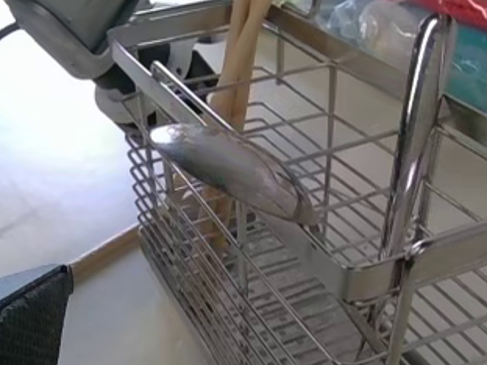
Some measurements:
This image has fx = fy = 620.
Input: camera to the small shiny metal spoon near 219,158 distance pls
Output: 0.160 m
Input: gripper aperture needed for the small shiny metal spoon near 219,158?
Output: 0.015 m
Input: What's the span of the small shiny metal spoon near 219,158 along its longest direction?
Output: 0.045 m
